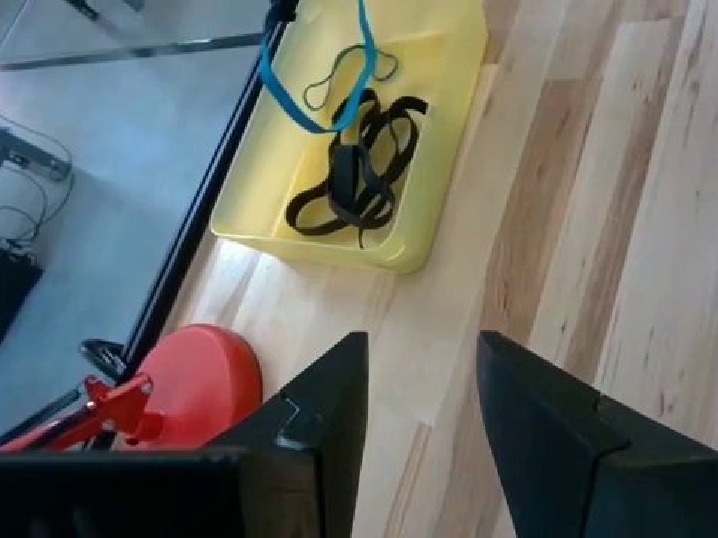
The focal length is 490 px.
distance from camera to the spot at pixel (518, 180)?
=> From the lens, the spot at pixel (518, 180) is about 0.356 metres away.
distance from camera to the spot at pixel (630, 224)?
=> From the lens, the spot at pixel (630, 224) is about 0.302 metres away.
distance from camera to the spot at pixel (566, 383)?
=> From the lens, the spot at pixel (566, 383) is about 0.077 metres away.
